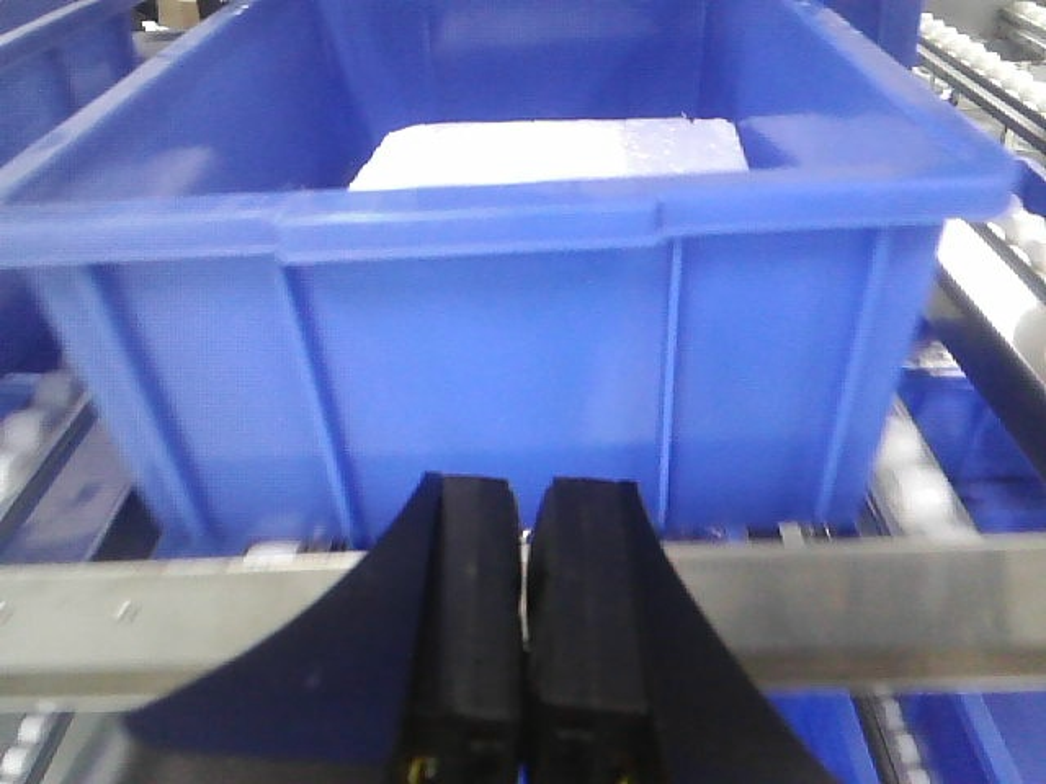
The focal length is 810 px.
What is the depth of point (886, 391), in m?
0.31
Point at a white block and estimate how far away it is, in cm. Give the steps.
Location: (548, 151)
Endpoints: (370, 158), (741, 142)
Span in the image = sqrt((741 - 370)**2 + (158 - 142)**2) = 371 px
True span ~ 24.4 cm
Depth = focal length * true span / span in the image = 810 * 24.4 / 371 = 53.3 cm
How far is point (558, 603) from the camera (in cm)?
8.9
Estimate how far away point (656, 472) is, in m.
0.33
